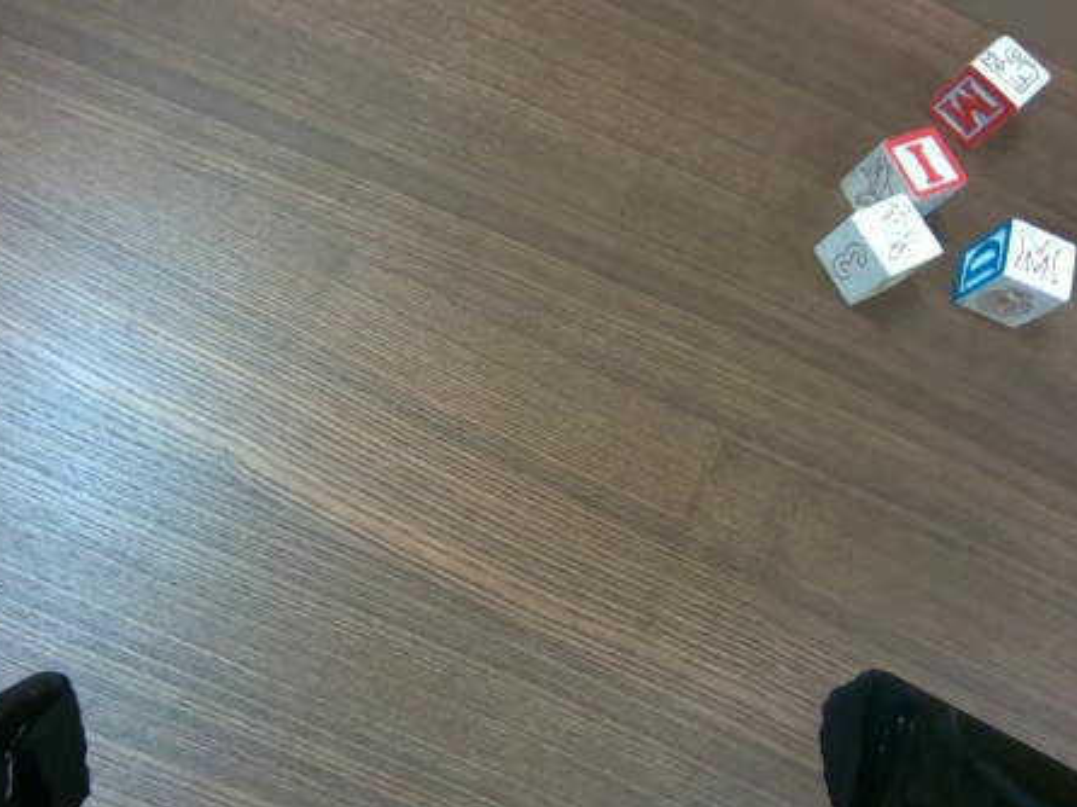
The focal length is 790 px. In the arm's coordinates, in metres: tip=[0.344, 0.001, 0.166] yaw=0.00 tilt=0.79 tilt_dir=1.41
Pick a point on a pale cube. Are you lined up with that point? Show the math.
Pale cube: pixel (877, 250)
Going straight down, the gripper lands at: (382, 702)
Gap right in the picture: about 0.189 m
Gap up in the picture: about 0.172 m
Picture right, in the arm's axes = (cos(yaw), sin(yaw)) = (cos(0.00), sin(0.00)) = (1.000, 0.000)
Picture up, in the arm's axes = (-sin(yaw), cos(yaw)) = (0.000, 1.000)
Move = gap right * picture right + gap up * picture up = 0.189 * (1.000, 0.000) + 0.172 * (0.000, 1.000) = (0.189, 0.172) m
Goal = tip + move = (0.344, 0.001) + (0.189, 0.172) = (0.533, 0.173) m
Length of the move = sqrt(0.189^2 + 0.172^2) = 0.256 m
Lined up (within 0.02 m)? 0.256 >= 0.02, so no
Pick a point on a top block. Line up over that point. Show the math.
Top block: pixel (1005, 76)
Going straight down, the gripper lands at: (382, 702)
Gap right in the picture: about 0.267 m
Gap up in the picture: about 0.268 m
Picture right, in the arm's axes = (cos(yaw), sin(yaw)) = (cos(0.00), sin(0.00)) = (1.000, 0.000)
Picture up, in the arm's axes = (-sin(yaw), cos(yaw)) = (0.000, 1.000)
Move = gap right * picture right + gap up * picture up = 0.267 * (1.000, 0.000) + 0.268 * (0.000, 1.000) = (0.267, 0.268) m
Goal = tip + move = (0.344, 0.001) + (0.267, 0.268) = (0.611, 0.269) m
Length of the move = sqrt(0.267^2 + 0.268^2) = 0.378 m
Lined up already (within 0.02 m)? 0.378 >= 0.02, so no
